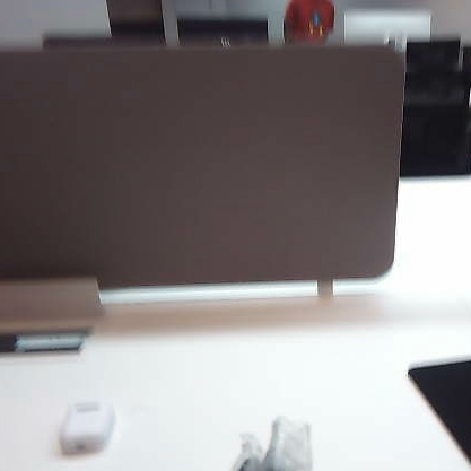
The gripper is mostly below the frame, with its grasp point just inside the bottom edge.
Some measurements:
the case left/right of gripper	left
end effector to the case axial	27 cm
